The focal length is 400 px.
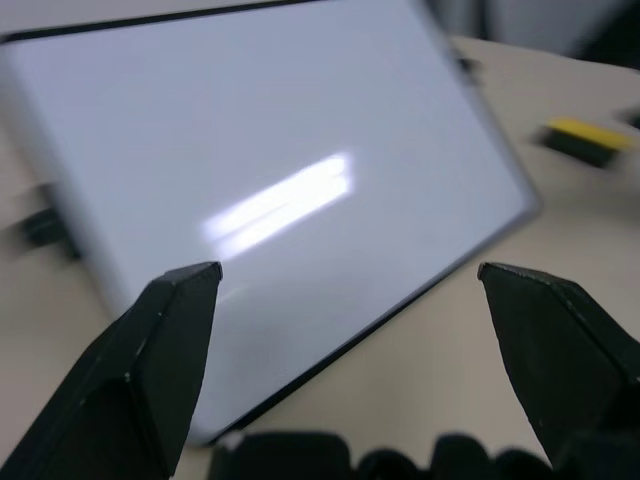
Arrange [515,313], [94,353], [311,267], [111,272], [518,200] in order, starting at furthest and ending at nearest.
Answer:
[518,200] → [311,267] → [111,272] → [515,313] → [94,353]

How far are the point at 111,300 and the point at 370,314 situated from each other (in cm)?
11.9

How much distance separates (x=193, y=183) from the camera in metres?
0.188

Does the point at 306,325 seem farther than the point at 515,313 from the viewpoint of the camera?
Yes

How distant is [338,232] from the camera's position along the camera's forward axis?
0.698ft

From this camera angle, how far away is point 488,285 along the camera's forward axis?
0.101 metres

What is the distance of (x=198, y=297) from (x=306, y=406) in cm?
11.1

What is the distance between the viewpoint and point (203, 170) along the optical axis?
19.2cm

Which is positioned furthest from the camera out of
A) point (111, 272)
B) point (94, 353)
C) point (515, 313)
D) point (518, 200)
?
point (518, 200)

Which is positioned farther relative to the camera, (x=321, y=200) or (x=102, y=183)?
(x=321, y=200)

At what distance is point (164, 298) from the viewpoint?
0.235 feet

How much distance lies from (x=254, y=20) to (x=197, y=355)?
0.225 m

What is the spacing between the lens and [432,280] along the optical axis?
227mm

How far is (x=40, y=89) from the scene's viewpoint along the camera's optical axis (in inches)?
6.80

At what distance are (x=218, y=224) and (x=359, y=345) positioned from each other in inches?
3.59

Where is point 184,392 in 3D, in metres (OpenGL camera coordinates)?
(-0.026, -0.029, -0.076)

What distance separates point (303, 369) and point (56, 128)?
0.153 meters

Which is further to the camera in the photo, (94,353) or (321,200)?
(321,200)

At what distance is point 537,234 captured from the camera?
26.6 cm

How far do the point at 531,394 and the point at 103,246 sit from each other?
0.159 metres

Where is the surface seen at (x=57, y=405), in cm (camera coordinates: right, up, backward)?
(-3.8, -2.4, -5.6)

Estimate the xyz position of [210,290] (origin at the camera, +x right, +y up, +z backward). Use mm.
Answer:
(-26, -12, -95)

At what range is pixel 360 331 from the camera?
19.7 cm
